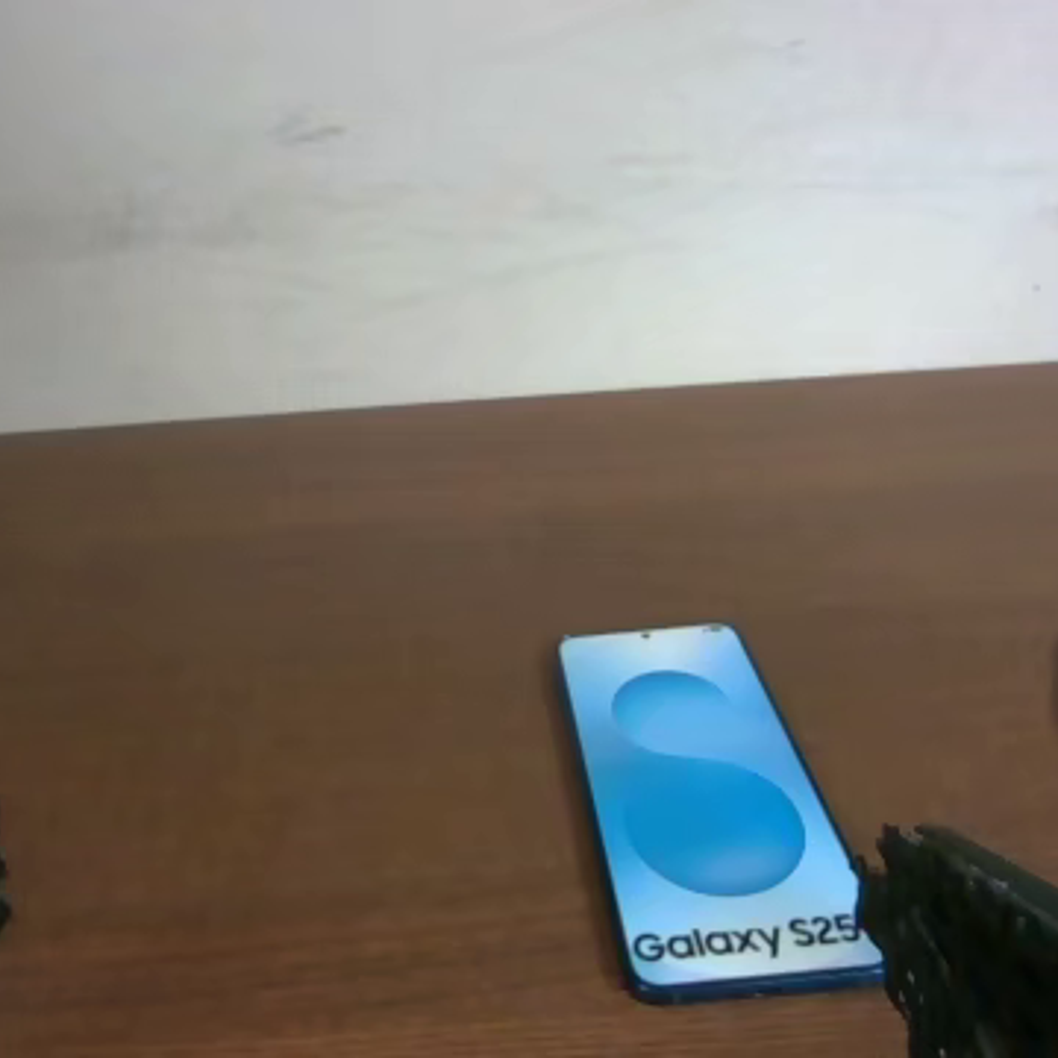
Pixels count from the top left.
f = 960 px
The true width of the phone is 7 centimeters.
